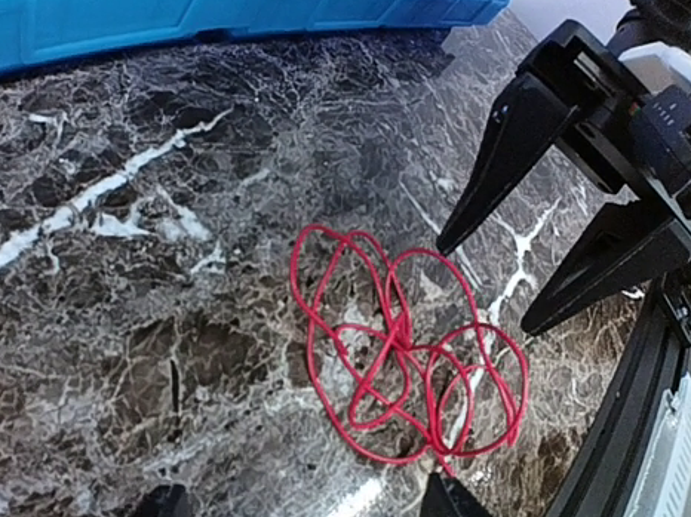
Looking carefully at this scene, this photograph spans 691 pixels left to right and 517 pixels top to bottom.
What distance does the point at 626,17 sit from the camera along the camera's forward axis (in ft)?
0.60

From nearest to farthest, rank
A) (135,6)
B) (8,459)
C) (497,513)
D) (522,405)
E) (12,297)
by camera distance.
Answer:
(8,459) → (12,297) → (135,6) → (497,513) → (522,405)

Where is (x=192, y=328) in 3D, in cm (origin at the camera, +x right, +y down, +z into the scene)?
(-5.1, 2.4, 16.3)

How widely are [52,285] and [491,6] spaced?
1.334 ft

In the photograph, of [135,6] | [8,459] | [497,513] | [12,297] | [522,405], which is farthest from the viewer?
[522,405]

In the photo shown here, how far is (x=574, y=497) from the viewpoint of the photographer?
23.1 centimetres

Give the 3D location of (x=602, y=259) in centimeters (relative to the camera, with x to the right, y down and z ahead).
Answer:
(10.7, 0.1, 19.4)

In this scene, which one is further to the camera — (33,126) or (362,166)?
(362,166)

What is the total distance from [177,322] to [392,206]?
0.13 m

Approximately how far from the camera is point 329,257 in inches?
8.42

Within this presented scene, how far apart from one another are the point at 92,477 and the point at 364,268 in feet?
0.46

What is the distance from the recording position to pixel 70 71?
18.1cm

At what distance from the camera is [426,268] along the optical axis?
9.67 inches

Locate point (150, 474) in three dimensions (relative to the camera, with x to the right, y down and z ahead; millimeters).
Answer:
(-56, 64, 133)

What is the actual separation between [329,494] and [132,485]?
0.220ft

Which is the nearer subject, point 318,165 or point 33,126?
point 33,126

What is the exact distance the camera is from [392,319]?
0.706 ft

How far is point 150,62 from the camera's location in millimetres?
209

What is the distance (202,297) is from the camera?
171 millimetres

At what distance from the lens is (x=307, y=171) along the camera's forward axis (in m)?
0.23

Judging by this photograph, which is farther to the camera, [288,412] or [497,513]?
[497,513]

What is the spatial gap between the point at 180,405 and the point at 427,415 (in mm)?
103

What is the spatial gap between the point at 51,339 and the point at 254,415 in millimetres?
70
